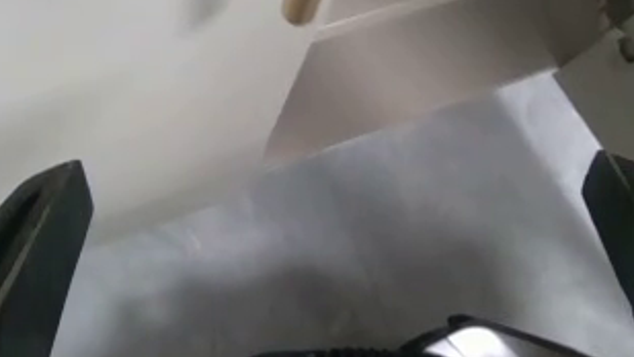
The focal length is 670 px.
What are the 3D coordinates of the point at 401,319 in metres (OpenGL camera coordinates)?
(0.098, -0.166, -0.784)

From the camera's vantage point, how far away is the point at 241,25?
0.334 m

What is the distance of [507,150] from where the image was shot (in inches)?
33.14

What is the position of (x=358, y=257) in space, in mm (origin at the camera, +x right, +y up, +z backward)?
(47, -93, -779)

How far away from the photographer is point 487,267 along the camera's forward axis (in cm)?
82.1

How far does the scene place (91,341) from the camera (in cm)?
68.3

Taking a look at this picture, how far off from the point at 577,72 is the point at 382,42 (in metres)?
0.212

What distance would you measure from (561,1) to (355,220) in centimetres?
32.1

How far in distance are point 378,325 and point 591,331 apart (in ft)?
0.933

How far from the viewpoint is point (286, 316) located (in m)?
0.748

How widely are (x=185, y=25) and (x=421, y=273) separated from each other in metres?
0.556

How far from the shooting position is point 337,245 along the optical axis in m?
0.774

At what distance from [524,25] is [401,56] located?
0.481ft

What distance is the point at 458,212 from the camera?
2.684ft

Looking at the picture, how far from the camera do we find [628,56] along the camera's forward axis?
648 mm

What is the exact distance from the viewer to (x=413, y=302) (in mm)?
791

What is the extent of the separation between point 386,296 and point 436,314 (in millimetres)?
66

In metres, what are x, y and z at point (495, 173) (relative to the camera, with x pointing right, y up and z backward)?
(0.219, 0.005, -0.835)
